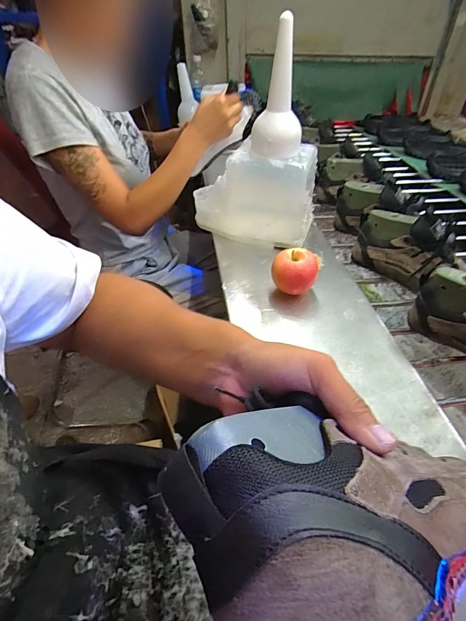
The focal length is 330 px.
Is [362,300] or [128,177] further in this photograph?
[128,177]

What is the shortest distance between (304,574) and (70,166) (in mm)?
760

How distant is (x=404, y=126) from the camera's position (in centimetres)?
140.4

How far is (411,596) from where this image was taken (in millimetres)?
100

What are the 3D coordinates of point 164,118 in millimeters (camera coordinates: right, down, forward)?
(-273, -780, 1369)

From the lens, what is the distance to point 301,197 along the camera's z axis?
2.031ft

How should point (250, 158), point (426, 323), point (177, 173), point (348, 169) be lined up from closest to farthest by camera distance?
point (426, 323) < point (250, 158) < point (177, 173) < point (348, 169)

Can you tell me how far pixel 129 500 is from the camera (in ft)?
1.31

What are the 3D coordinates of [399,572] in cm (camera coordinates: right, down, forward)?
(5.6, 8.8, 10.5)

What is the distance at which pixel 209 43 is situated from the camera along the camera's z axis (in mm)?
1290

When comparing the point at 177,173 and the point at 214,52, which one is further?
the point at 214,52

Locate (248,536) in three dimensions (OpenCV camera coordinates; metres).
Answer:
(0.005, 0.079, 0.112)

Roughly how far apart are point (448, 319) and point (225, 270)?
378 millimetres

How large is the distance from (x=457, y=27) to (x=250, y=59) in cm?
91.5

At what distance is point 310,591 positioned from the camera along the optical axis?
3.85 inches

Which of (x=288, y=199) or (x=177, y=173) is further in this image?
(x=177, y=173)

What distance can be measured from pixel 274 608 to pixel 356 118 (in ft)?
6.10

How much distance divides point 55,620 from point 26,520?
9.8 centimetres

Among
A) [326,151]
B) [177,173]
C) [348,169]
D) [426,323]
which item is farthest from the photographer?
[326,151]

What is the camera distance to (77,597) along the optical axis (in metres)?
0.28

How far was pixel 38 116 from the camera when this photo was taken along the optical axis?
0.63 meters

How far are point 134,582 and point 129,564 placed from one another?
0.67 inches

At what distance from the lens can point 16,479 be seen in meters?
0.23
